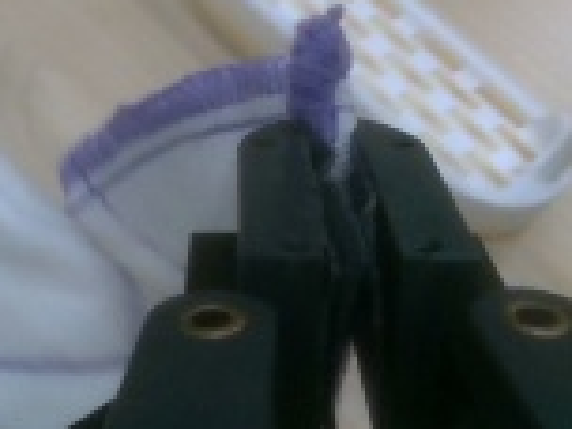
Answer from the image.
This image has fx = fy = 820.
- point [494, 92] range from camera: 30.6 cm.
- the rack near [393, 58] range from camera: 30.4 cm.
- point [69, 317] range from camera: 17.2 cm.
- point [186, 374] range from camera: 6.4 cm.
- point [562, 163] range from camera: 26.8 cm.
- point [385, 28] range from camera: 31.1 cm.
